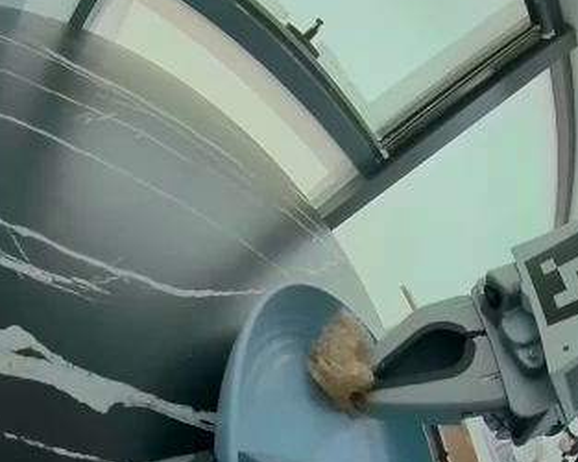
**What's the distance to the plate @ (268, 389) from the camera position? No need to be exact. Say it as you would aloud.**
five inches

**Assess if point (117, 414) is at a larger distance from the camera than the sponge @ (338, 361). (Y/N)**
N

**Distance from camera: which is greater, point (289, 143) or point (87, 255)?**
point (289, 143)

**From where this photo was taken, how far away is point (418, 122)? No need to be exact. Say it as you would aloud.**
thirty-six inches

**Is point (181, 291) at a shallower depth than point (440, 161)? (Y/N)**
Y

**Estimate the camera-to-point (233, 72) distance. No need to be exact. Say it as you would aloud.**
twenty-nine inches

